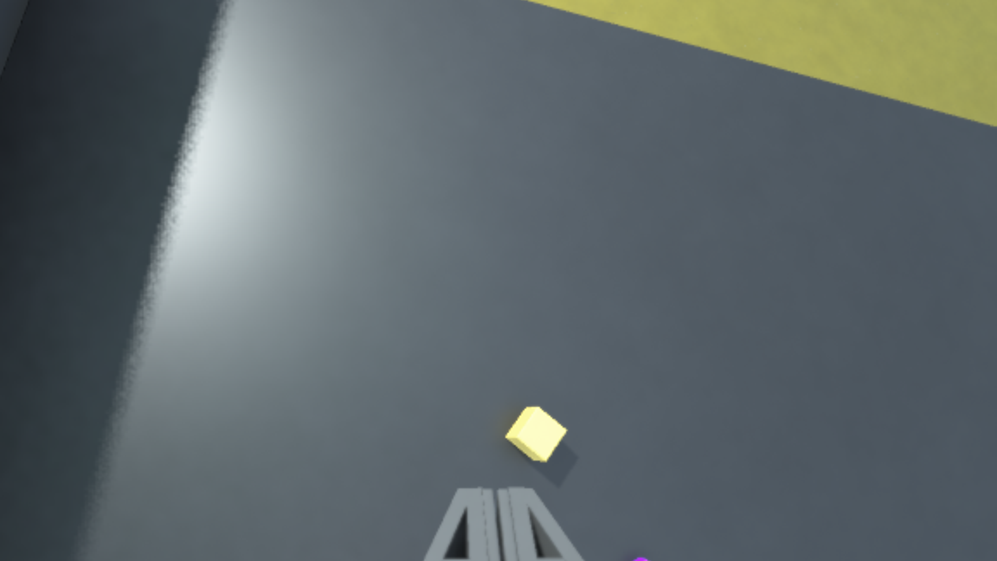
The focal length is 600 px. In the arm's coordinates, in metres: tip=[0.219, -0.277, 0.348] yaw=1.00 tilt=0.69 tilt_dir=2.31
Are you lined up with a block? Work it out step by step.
Block: at (535, 433)
Going straight down, the gripper lands at: (366, 460)
Error right in the image ≈ 0.113 m
Error up in the image ≈ 0.018 m
Image right, in the arm's axes = (cos(yaw), sin(yaw)) = (cos(1.00), sin(1.00)) = (0.540, 0.841)
Image up, in the arm's axes = (-sin(yaw), cos(yaw)) = (-0.841, 0.540)
Move = error right * image right + error up * image up = 0.113 * (0.540, 0.841) + 0.018 * (-0.841, 0.540) = (0.046, 0.105) m
New position = tip + move = (0.219, -0.277) + (0.046, 0.105) = (0.265, -0.172) m
Distance to move = sqrt(0.046^2 + 0.105^2) = 0.115 m
Lined up (within 0.02 m)? 0.115 >= 0.02, so no
